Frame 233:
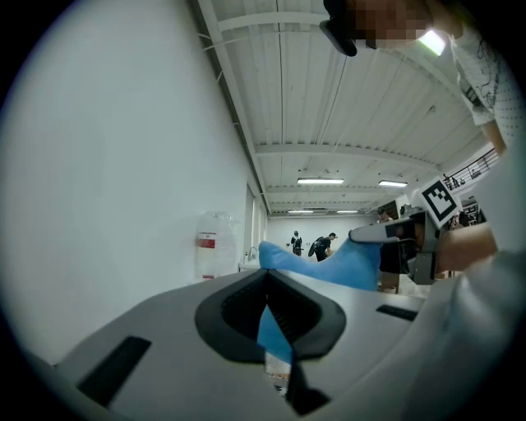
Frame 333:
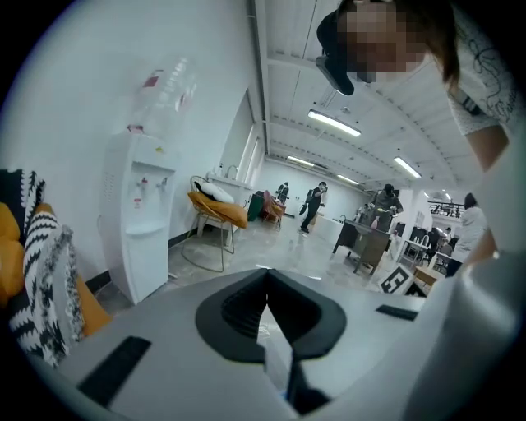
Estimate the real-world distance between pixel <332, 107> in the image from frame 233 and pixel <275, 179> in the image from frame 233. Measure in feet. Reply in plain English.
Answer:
Just about 7.7 ft.
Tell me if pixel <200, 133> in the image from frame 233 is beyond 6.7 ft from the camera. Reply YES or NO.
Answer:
NO.
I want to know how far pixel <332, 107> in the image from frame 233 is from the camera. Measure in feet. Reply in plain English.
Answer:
4.4 ft, roughly.
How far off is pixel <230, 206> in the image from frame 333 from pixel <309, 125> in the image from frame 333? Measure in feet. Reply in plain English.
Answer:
They're about 10.9 ft apart.
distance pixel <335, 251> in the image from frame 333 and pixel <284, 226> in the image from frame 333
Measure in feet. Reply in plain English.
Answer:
Approximately 5.3 ft.
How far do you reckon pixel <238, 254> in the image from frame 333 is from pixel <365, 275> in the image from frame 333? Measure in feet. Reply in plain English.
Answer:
Roughly 6.6 ft.
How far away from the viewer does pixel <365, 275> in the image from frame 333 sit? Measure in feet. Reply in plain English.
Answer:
It's roughly 5.1 ft from the lens.
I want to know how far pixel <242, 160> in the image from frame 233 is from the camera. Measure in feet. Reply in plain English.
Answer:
I'd say 6.8 ft.
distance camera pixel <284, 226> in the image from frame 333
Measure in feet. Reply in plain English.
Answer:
Looks like 11.7 ft.
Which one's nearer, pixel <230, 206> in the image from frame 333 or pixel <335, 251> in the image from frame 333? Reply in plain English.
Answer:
Pretty sure it's pixel <230, 206> in the image from frame 333.
